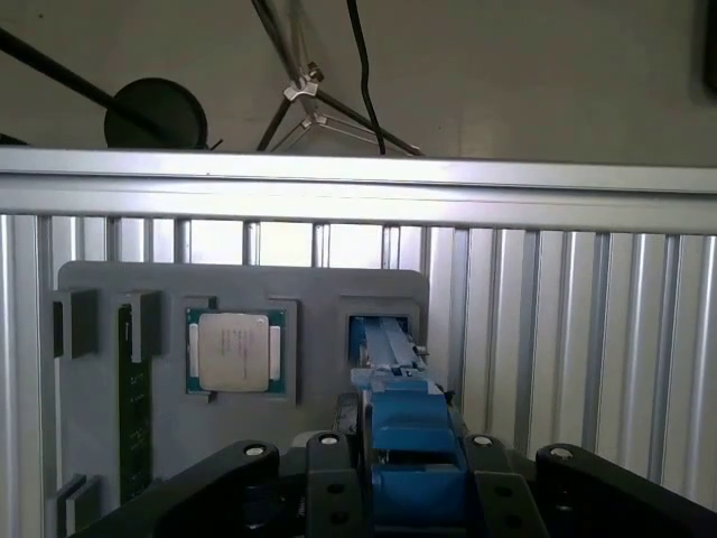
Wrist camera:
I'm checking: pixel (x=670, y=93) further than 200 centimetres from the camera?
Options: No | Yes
No
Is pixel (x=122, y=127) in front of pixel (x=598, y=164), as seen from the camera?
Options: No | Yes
No
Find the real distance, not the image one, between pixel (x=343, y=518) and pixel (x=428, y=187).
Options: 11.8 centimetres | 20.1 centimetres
20.1 centimetres
